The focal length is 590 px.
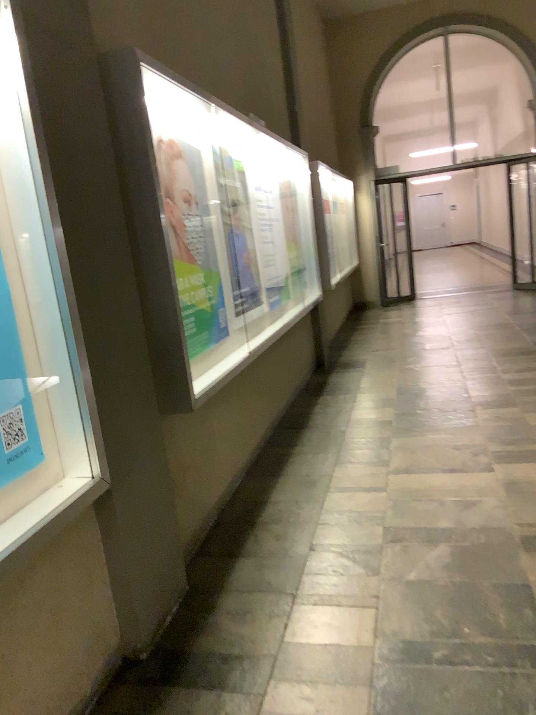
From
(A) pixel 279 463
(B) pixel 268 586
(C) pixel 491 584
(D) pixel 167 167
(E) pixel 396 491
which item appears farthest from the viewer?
(A) pixel 279 463

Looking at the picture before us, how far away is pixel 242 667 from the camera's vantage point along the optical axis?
2043 mm

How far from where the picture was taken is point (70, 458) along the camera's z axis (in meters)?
1.82

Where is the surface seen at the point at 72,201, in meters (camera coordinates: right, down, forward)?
(-0.63, -0.48, 1.92)

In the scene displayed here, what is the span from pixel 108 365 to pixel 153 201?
28.8 inches

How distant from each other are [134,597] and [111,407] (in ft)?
2.37

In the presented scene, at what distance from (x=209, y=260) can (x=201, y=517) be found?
1.38m

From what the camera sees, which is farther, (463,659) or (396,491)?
(396,491)

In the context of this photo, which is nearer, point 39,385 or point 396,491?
point 39,385

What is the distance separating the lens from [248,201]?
3.98 m

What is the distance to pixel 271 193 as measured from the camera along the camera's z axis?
4.50m

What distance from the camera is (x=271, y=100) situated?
479 centimetres

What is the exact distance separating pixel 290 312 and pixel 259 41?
7.16 ft

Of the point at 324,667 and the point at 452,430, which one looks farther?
the point at 452,430

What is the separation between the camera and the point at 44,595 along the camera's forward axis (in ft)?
5.71

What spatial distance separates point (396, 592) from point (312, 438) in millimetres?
1919

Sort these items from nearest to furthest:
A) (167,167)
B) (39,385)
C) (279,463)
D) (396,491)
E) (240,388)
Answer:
1. (39,385)
2. (167,167)
3. (396,491)
4. (240,388)
5. (279,463)

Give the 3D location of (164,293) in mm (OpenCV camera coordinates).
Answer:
(-432, -238, 2506)

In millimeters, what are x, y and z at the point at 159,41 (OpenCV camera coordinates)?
(-568, -1622, 3123)

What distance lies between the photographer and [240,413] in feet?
11.9

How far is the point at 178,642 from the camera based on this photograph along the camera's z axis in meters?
2.22

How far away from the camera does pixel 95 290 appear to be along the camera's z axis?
207 centimetres

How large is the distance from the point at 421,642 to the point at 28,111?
2.11 meters
